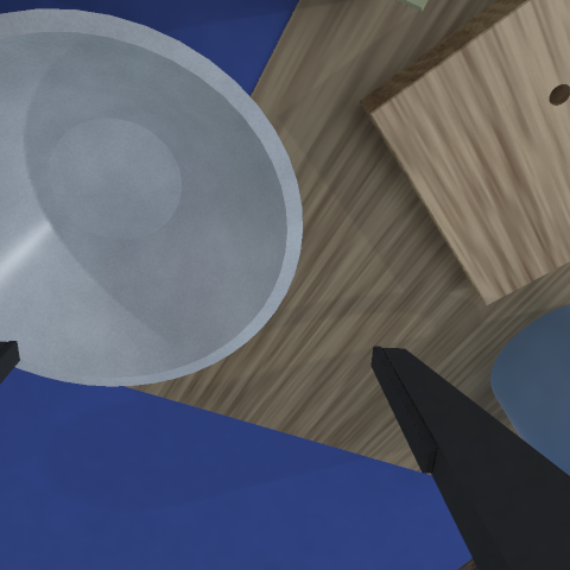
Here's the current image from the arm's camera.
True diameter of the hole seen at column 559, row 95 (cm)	0.7 cm
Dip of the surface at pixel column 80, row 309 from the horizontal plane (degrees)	51 deg
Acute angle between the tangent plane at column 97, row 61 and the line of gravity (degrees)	38 deg
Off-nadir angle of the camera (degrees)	37 deg
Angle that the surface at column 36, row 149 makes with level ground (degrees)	50 deg
